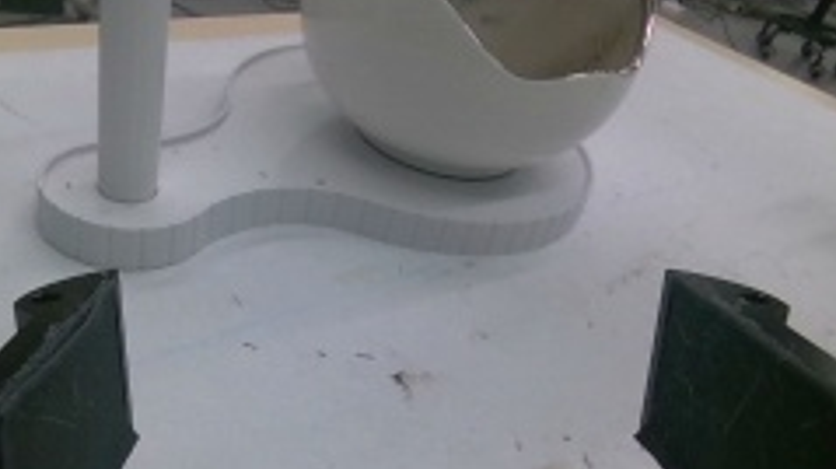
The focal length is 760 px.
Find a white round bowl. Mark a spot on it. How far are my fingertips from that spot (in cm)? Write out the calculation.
Where the fingertips would meet: pixel (386, 362), depth ≈ 11.4 cm
White round bowl: pixel (463, 120), depth ≈ 27.2 cm
Ahead = object depth - fingertip depth = 27.2 - 11.4 = 15.8 cm
Right of the fingertips ≈ 4.1 cm
Down from the fingertips ≈ -7.6 cm
Total distance = √(ahead² + right² + down²) = √(15.8² + 4.1² + (-7.6)²) = 18.0 cm
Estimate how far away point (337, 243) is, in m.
0.283
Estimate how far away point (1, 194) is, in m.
0.267
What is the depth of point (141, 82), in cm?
23.2
